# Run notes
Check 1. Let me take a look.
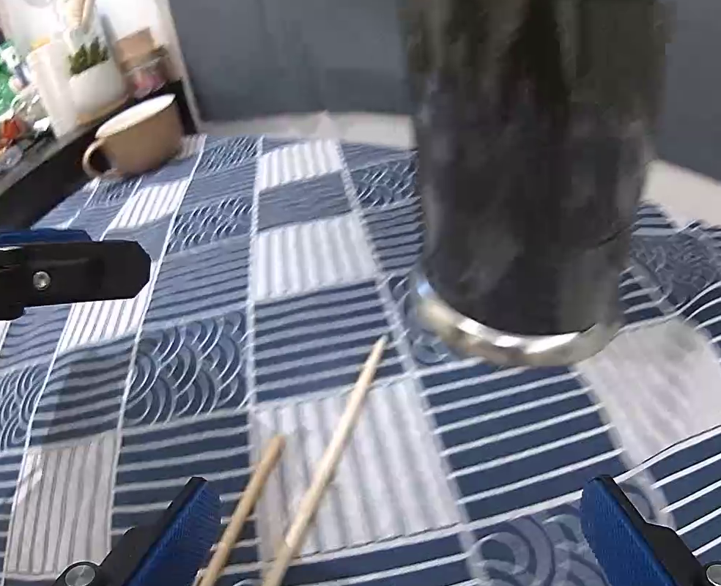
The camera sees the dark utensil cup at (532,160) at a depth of 14.4 cm.
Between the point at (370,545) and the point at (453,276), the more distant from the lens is the point at (453,276).
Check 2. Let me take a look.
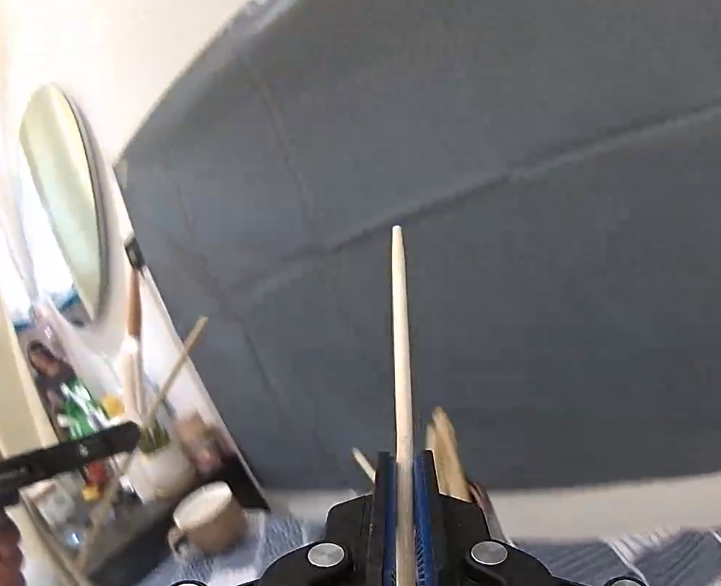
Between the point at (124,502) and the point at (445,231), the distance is 77.2 cm.
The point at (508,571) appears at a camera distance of 6.4 cm.
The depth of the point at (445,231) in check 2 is 38.5 cm.
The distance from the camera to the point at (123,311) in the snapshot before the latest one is 27.5 cm.
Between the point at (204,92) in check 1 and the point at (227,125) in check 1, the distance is 6.3 cm.
